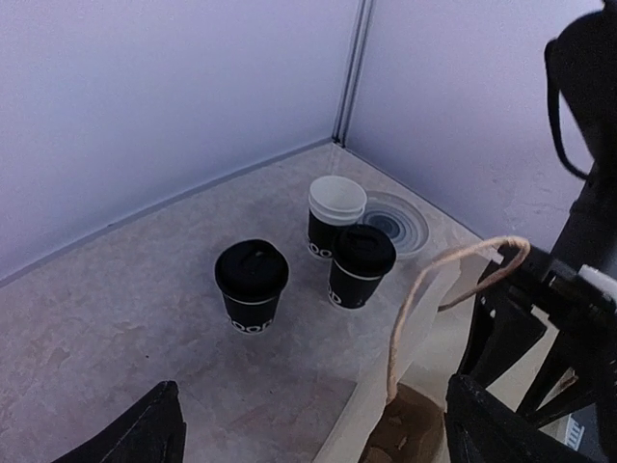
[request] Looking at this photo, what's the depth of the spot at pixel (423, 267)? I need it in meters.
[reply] 0.599
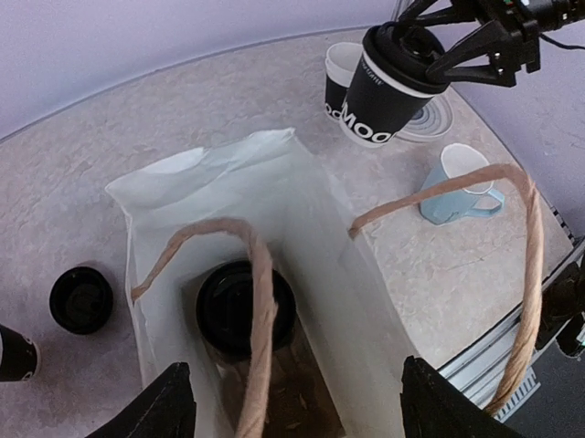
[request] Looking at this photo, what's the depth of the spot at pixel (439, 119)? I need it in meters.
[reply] 0.561
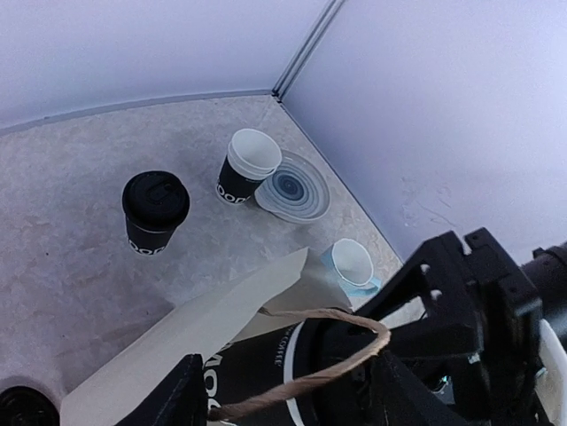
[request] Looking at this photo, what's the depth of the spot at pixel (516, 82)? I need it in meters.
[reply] 0.479
